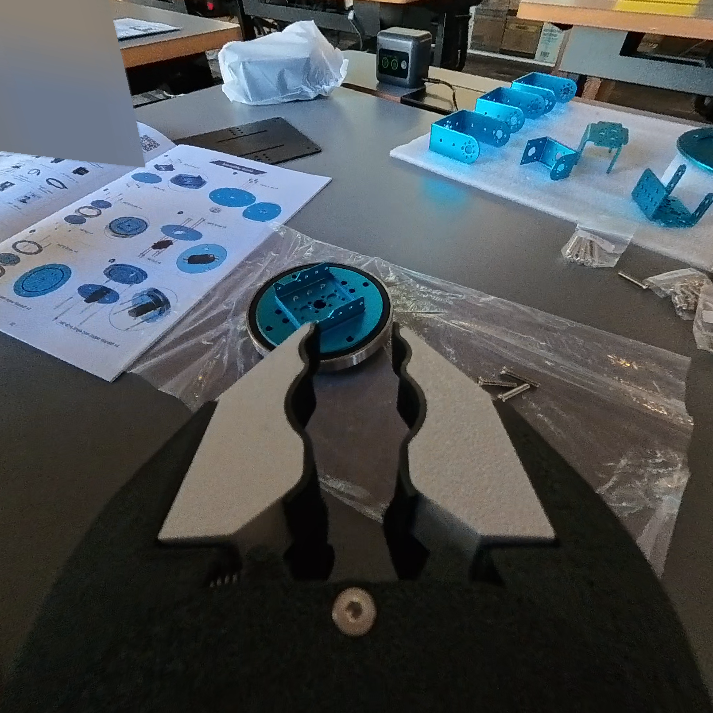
Prompt: Pixel (470, 49): more than 200 inches from the lens or not?
A. No B. Yes
Response: A. No

Prompt: Identify the one closer to the camera: pixel (174, 257) or pixel (474, 131).
A. pixel (174, 257) B. pixel (474, 131)
Response: A. pixel (174, 257)

Prompt: am i right that pixel (467, 421) is further from camera than pixel (280, 36)
A. Yes B. No
Response: B. No

Prompt: Could you estimate how far pixel (330, 386) is from the camera?
A. 13.7 inches B. 8.3 inches
Response: B. 8.3 inches

Prompt: From the viewpoint of this shot, is pixel (457, 611) under 3 inches away?
A. No B. Yes
Response: B. Yes

Prompt: Estimate the true distance between pixel (174, 257) and pixel (470, 49).
A. 183.9 inches B. 95.5 inches
Response: A. 183.9 inches

Prompt: If you stretched a string from pixel (474, 131) straight to pixel (330, 386), how long would it be?
A. 14.7 inches B. 9.7 inches
Response: A. 14.7 inches

